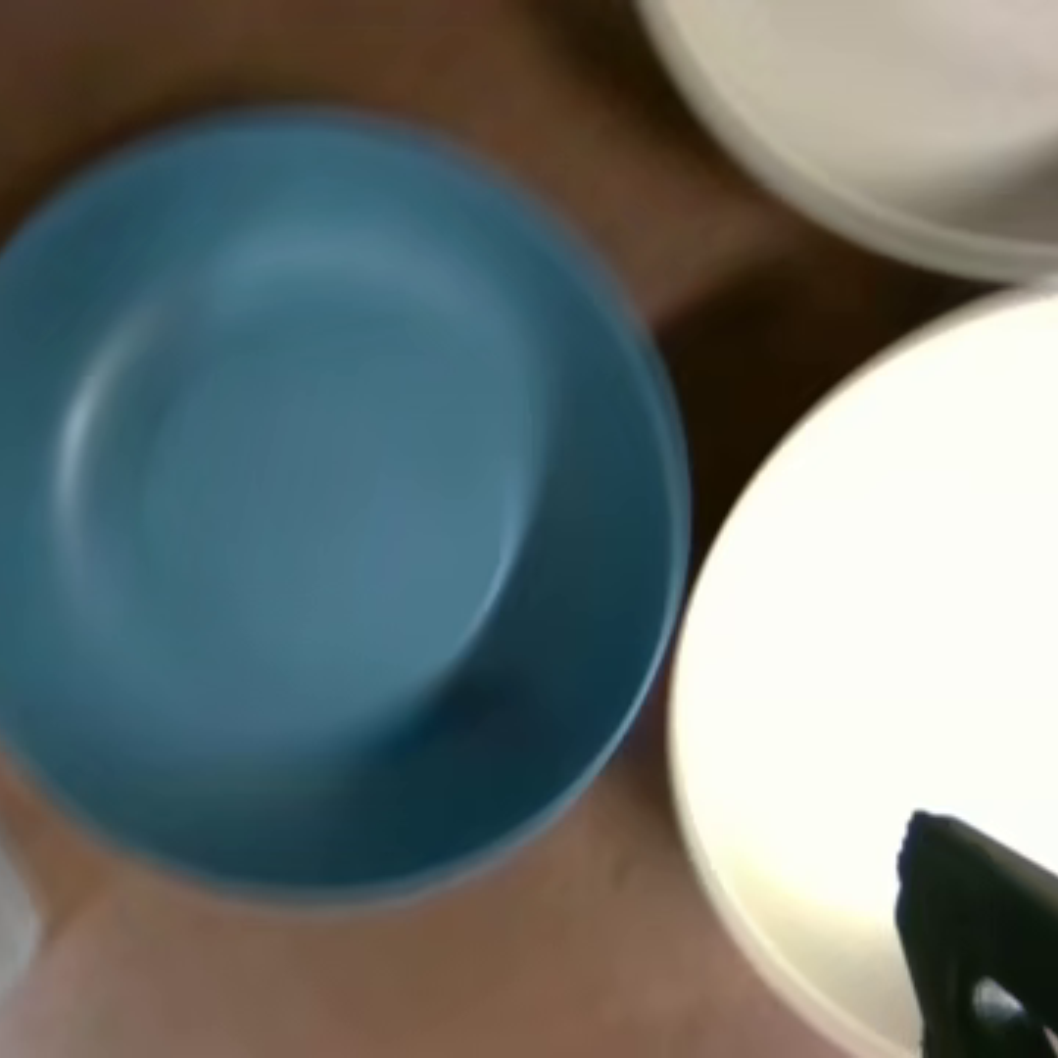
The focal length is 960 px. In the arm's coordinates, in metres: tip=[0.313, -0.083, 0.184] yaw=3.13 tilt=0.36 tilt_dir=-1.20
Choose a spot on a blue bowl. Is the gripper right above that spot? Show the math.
Blue bowl: pixel (304, 501)
Spot straight below the gripper: (491, 584)
Gap right in the picture ≈ -0.056 m
Gap up in the picture ≈ 0.023 m
Picture right, in the arm's axes = (cos(yaw), sin(yaw)) = (cos(3.13), sin(3.13)) = (-1.000, 0.012)
Picture up, in the arm's axes = (-sin(yaw), cos(yaw)) = (-0.012, -1.000)
Move = gap right × picture right + gap up × picture up = -0.056 × (-1.000, 0.012) + 0.023 × (-0.012, -1.000) = (0.056, -0.024) m
Target = tip + move = (0.313, -0.083) + (0.056, -0.024) = (0.369, -0.107) m
Distance to move = √(0.056² + (-0.024)²) = 0.061 m
Lined up (within 0.02 m)? 0.061 ≥ 0.02, so no
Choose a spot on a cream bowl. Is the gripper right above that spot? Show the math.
Cream bowl: pixel (965, 119)
Spot straight below the gripper: (491, 584)
Gap right in the picture ≈ 0.125 m
Gap up in the picture ≈ 0.128 m
Picture right, in the arm's axes = (cos(yaw), sin(yaw)) = (cos(3.13), sin(3.13)) = (-1.000, 0.012)
Picture up, in the arm's axes = (-sin(yaw), cos(yaw)) = (-0.012, -1.000)
Move = gap right × picture right + gap up × picture up = 0.125 × (-1.000, 0.012) + 0.128 × (-0.012, -1.000) = (-0.127, -0.127) m
Target = tip + move = (0.313, -0.083) + (-0.127, -0.127) = (0.186, -0.210) m
Distance to move = √((-0.127)² + (-0.127)²) = 0.180 m
Lined up (within 0.02 m)? 0.180 ≥ 0.02, so no
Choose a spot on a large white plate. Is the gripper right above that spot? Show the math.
Large white plate: pixel (1024, 648)
Spot straight below the gripper: (491, 584)
Gap right in the picture ≈ 0.149 m
Gap up in the picture ≈ -0.014 m
Picture right, in the arm's axes = (cos(yaw), sin(yaw)) = (cos(3.13), sin(3.13)) = (-1.000, 0.012)
Picture up, in the arm's axes = (-sin(yaw), cos(yaw)) = (-0.012, -1.000)
Move = gap right × picture right + gap up × picture up = 0.149 × (-1.000, 0.012) + (-0.014) × (-0.012, -1.000) = (-0.149, 0.016) m
Target = tip + move = (0.313, -0.083) + (-0.149, 0.016) = (0.164, -0.067) m
Distance to move = √((-0.149)² + 0.016²) = 0.150 m
Lined up (within 0.02 m)? 0.150 ≥ 0.02, so no
